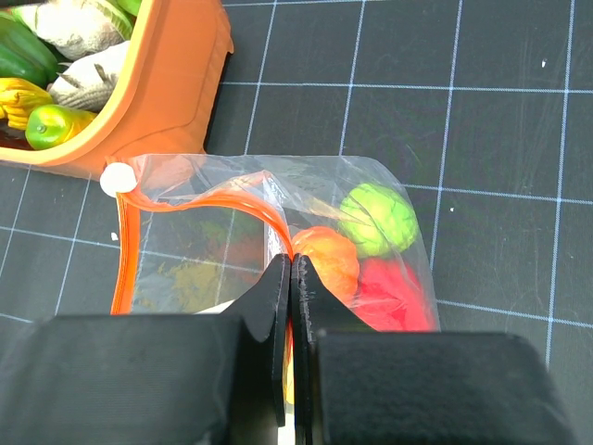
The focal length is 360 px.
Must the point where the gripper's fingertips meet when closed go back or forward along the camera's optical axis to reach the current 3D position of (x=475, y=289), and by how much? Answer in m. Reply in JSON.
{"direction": "forward", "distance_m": 0.185}

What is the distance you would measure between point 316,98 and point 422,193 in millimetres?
158

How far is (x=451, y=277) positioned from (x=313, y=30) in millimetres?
316

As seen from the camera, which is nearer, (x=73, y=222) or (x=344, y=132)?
(x=344, y=132)

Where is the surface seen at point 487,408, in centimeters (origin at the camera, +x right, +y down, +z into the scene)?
(1.6, 1.6, 3.0)

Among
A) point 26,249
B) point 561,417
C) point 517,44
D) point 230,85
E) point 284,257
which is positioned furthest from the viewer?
point 26,249

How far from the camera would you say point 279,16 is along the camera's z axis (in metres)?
0.438

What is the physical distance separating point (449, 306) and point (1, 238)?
561 millimetres

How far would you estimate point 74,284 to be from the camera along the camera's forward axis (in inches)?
17.35

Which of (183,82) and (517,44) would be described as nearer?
(183,82)

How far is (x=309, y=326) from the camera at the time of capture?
7.9cm

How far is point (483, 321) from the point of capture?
12.94 inches

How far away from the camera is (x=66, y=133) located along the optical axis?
1.007ft

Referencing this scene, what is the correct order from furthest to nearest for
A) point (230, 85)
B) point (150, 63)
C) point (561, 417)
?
1. point (230, 85)
2. point (150, 63)
3. point (561, 417)

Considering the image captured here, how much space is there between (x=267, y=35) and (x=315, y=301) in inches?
16.67

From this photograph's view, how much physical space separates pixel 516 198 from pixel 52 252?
53.5cm

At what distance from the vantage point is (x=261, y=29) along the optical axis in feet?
1.446

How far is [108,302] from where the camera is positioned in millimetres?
425

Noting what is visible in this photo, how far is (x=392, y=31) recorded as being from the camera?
1.312ft

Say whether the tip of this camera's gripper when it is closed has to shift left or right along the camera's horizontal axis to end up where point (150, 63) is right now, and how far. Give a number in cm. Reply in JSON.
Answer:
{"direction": "left", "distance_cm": 11.3}

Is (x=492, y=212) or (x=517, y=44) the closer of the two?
(x=492, y=212)

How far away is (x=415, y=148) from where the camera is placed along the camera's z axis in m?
0.371

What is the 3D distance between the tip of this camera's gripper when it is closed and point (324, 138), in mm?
272

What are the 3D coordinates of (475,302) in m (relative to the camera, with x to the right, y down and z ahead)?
(0.164, 0.074, 0.333)

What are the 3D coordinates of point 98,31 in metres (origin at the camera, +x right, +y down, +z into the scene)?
(-0.218, -0.209, 0.393)

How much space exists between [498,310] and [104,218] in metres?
0.448

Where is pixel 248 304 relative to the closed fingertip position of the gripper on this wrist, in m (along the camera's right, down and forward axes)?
(-0.010, 0.003, -0.057)
